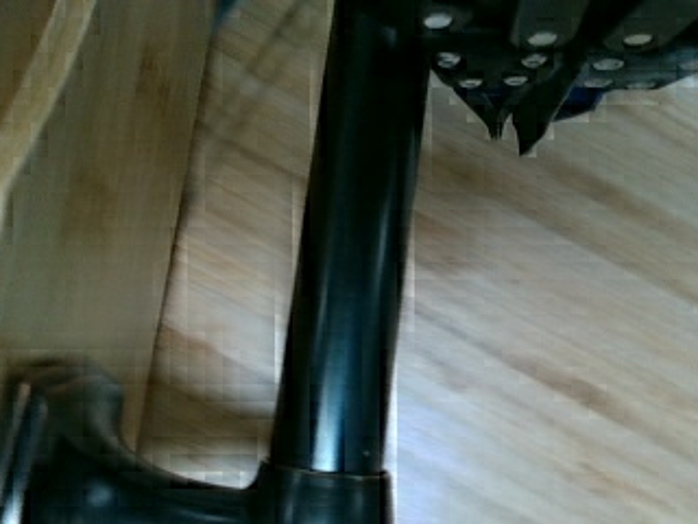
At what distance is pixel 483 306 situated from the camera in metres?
0.20

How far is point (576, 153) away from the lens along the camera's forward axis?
0.21 meters

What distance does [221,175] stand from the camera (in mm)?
204

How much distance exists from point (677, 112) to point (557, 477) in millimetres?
120

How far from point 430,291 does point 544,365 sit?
0.04 m

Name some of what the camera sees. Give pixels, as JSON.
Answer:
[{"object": "handle", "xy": [350, 271]}]

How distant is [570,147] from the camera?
8.20 inches

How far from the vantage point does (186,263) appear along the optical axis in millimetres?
200

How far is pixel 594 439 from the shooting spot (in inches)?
7.71

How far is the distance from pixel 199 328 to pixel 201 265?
0.02 metres

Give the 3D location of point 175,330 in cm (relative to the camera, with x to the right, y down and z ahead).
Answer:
(-5.0, 2.0, 19.8)

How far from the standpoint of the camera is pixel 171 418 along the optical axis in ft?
0.64

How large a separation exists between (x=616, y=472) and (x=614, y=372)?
0.03 meters

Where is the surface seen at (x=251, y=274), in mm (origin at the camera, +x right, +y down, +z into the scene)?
(-29, 4, 200)

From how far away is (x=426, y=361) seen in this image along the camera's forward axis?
0.20m
